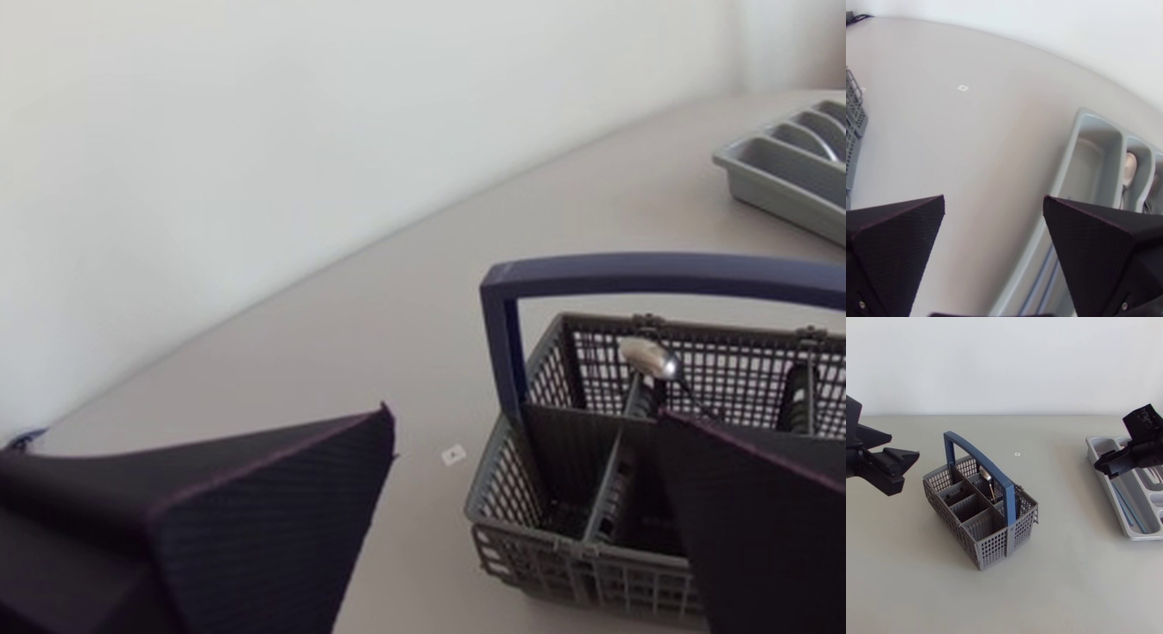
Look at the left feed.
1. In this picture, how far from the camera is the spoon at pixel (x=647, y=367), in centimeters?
28.7 centimeters
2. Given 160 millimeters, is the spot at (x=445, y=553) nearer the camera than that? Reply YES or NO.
NO
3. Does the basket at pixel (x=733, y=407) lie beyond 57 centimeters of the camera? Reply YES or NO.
NO
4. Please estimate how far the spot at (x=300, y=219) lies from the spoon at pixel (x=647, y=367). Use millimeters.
518 millimeters
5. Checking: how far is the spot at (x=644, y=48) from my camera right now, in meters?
0.742 meters
